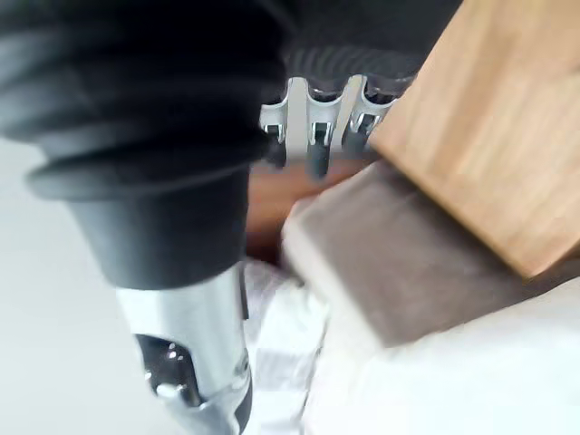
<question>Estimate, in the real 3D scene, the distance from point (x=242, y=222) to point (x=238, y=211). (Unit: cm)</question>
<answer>0.4 cm.</answer>
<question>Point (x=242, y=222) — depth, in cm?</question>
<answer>6.4 cm.</answer>
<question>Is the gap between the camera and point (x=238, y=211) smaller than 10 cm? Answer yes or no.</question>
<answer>Yes.</answer>
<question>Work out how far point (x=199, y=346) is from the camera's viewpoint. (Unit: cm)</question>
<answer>6.8 cm.</answer>
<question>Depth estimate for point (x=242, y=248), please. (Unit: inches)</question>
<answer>2.7 in.</answer>
